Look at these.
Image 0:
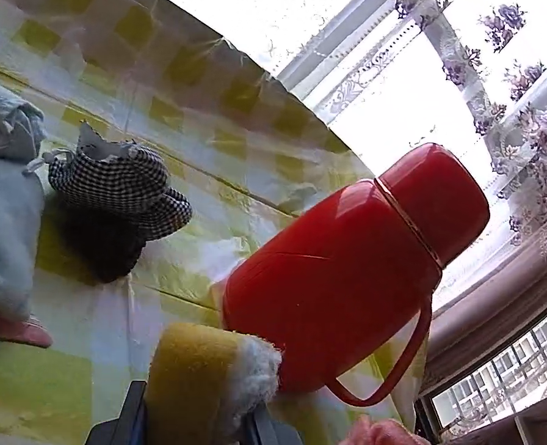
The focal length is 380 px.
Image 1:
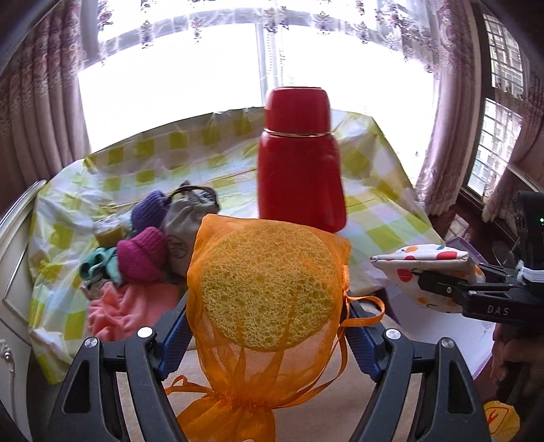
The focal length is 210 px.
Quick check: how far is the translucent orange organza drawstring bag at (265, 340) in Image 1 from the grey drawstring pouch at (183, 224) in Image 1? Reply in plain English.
Taking depth into account, the translucent orange organza drawstring bag at (265, 340) in Image 1 and the grey drawstring pouch at (183, 224) in Image 1 are 19.6cm apart.
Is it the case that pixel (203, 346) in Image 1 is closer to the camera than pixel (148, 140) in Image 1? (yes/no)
Yes.
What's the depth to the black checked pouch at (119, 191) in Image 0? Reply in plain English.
In camera coordinates, the black checked pouch at (119, 191) in Image 0 has a depth of 22.9cm.
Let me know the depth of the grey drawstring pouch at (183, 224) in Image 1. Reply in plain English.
In camera coordinates, the grey drawstring pouch at (183, 224) in Image 1 has a depth of 23.7cm.
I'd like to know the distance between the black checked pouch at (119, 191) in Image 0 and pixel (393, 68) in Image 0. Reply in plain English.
As the crow flies, the black checked pouch at (119, 191) in Image 0 to pixel (393, 68) in Image 0 is 73.9cm.
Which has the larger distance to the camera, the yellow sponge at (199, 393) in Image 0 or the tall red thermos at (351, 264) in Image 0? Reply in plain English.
Comparing the yellow sponge at (199, 393) in Image 0 with the tall red thermos at (351, 264) in Image 0, the object at greater depth is the tall red thermos.
